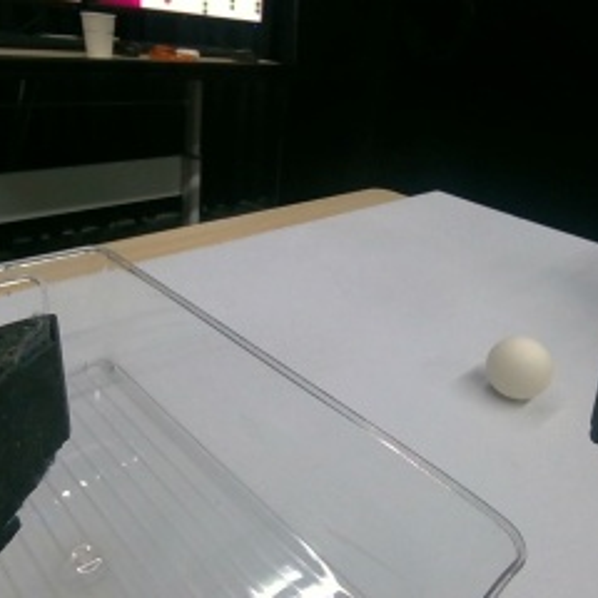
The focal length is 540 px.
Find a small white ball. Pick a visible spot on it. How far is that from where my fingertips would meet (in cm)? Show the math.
Where the fingertips would meet: pixel (327, 335), depth ~ 11.4 cm
Small white ball: pixel (517, 367), depth ~ 33.3 cm
Forward = object depth - fingertip depth = 33.3 - 11.4 = 21.9 cm
Right of the fingertips ~ 13.6 cm
Down from the fingertips ~ 3.5 cm
Distance = sqrt(forward**2 + right**2 + down**2) = sqrt(21.9**2 + 13.6**2 + 3.5**2) = 26.0 cm
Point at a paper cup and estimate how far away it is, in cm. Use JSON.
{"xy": [100, 33], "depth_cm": 135.6}
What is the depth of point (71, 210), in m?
1.92
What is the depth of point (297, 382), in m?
0.22
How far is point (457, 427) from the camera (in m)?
0.32
